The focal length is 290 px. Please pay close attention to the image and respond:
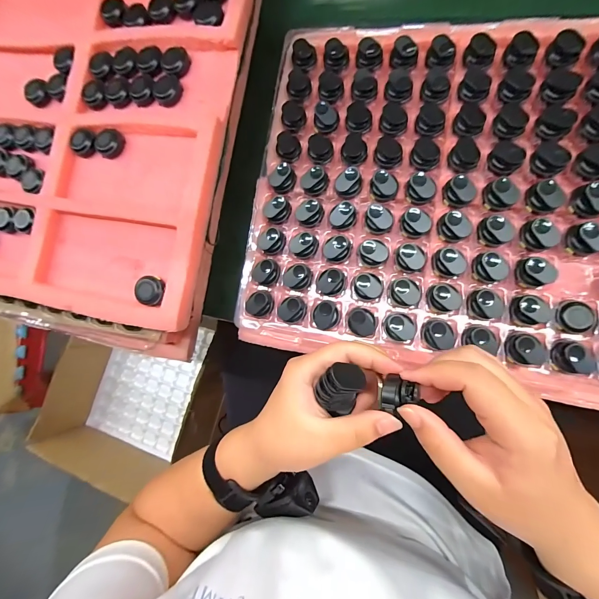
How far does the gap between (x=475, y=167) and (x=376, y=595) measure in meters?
0.372

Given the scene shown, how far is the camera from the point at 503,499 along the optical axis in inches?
6.36

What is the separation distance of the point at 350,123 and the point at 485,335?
26.0cm

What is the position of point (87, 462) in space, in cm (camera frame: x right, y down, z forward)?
(-62.3, 48.0, 86.0)

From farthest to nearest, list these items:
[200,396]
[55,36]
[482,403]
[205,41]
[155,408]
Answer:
[155,408] > [200,396] > [55,36] > [205,41] > [482,403]

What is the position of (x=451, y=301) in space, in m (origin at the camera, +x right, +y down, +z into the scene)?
(0.147, 0.002, 0.283)

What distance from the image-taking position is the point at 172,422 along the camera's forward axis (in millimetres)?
797

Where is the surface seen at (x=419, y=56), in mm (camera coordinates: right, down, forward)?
(129, -261, 314)

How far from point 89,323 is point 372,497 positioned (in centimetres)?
37.3

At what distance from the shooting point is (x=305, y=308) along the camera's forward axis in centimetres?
31.6

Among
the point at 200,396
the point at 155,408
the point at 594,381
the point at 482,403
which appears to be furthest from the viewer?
the point at 155,408

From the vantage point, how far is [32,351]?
0.786m

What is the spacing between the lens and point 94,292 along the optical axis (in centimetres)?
30.7

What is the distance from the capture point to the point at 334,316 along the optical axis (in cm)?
30.8

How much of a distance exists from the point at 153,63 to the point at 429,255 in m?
0.353

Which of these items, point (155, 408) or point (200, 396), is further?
point (155, 408)

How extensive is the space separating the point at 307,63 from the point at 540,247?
1.048ft

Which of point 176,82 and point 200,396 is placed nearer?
point 176,82

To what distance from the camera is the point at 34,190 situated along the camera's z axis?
0.323 meters

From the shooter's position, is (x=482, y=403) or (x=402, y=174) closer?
(x=482, y=403)

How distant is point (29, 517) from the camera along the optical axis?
1.135 metres

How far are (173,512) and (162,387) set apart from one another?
0.600 metres

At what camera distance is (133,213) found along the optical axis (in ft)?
0.977
